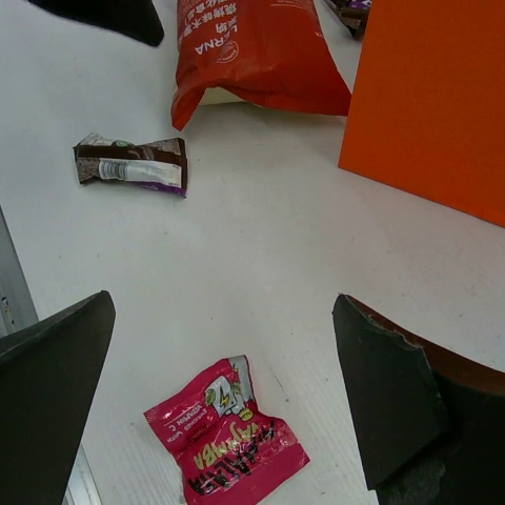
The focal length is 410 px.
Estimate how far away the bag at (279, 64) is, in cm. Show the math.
Real size ≈ 15.2 cm
Endpoints: (178, 64), (335, 64)
Size in the image = 335 − 178 = 157 px
Depth = focal length × real size ÷ size in the image = 410 × 15.2 ÷ 157 = 39.7 cm
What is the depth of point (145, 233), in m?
0.391
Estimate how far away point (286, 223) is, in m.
0.384
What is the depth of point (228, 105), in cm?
45.4
